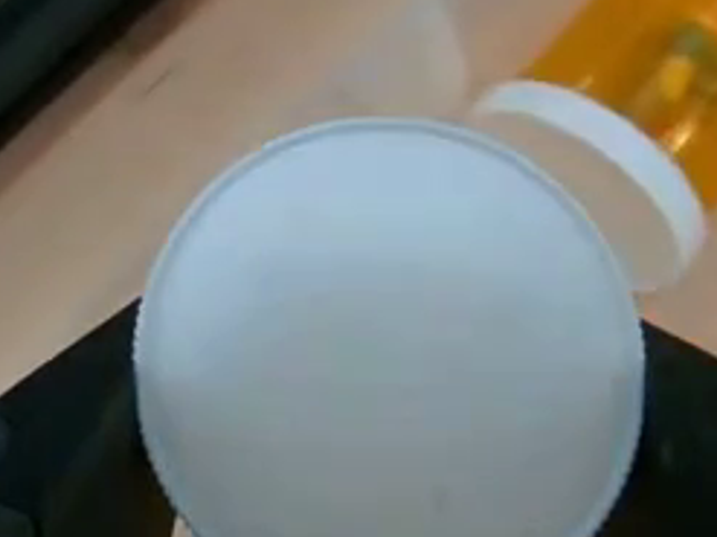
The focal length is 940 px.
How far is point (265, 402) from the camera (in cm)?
7.8
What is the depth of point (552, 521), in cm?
7.5
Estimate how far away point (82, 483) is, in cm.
6.8
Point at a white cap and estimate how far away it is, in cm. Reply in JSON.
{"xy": [390, 346], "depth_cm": 7.9}
